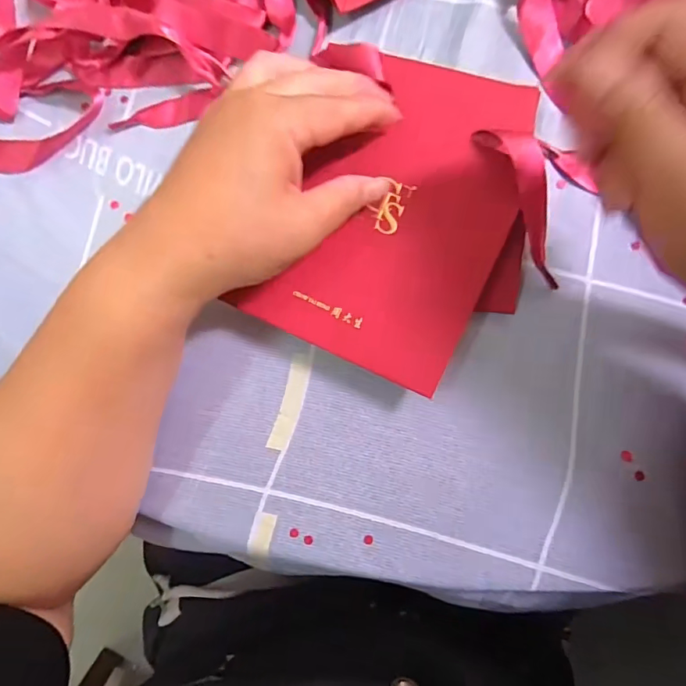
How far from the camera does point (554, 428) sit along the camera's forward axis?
26.7cm

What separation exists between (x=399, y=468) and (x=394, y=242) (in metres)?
0.13

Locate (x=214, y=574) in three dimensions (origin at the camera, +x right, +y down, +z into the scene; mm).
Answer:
(-129, 232, 471)

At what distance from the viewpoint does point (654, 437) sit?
0.26m

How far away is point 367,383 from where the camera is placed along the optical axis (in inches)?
10.86

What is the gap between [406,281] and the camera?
256 mm

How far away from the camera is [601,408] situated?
267 millimetres

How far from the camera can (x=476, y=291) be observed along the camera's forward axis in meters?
0.25

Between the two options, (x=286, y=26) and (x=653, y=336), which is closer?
(x=653, y=336)

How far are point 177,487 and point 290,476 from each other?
0.07 meters

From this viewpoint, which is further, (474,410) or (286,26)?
(286,26)

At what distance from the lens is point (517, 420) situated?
0.27m

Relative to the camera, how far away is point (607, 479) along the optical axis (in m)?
0.26

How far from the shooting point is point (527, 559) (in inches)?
10.10

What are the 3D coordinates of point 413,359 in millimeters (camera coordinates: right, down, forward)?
(38, 9, 251)

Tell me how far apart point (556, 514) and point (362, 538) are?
0.356 ft

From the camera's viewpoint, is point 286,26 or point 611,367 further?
point 286,26

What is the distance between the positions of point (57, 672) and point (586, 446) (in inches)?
11.81

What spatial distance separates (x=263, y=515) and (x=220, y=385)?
7.8cm

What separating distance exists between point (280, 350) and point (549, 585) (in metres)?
0.20

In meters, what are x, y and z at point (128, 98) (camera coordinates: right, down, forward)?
(-0.142, -0.162, 0.312)
